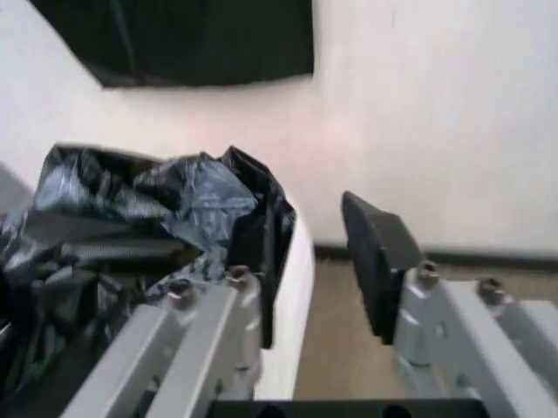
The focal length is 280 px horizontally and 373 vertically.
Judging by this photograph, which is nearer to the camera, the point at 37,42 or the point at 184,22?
the point at 184,22

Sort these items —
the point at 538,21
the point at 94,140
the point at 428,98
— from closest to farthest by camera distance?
the point at 538,21, the point at 428,98, the point at 94,140

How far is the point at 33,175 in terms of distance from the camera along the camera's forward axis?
0.626 m

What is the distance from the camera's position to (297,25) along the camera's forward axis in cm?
30.4

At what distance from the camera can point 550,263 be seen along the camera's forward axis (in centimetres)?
55.7

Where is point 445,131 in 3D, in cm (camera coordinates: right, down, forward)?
(23.7, -8.3, 39.2)

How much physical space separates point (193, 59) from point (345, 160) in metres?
0.255

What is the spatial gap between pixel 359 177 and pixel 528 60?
23.4cm

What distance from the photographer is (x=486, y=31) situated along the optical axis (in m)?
0.298

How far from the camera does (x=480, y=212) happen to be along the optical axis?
48.8 cm

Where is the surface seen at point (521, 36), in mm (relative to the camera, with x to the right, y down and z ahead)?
(260, -139, 296)

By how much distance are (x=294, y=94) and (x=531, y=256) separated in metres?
0.542

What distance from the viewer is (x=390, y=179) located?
1.550ft

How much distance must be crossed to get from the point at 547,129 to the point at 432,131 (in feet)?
0.451

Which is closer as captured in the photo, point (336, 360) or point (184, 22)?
point (184, 22)

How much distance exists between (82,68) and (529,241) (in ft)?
2.606

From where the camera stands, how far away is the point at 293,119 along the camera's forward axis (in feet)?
1.383

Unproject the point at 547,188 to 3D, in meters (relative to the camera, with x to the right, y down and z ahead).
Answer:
(0.417, -0.026, 0.430)

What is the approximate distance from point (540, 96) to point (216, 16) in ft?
1.268

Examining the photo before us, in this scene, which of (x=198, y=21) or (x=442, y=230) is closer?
(x=198, y=21)

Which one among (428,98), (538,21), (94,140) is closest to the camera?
(538,21)

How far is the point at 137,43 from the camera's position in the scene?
0.341 meters

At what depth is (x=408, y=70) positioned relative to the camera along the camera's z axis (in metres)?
0.342
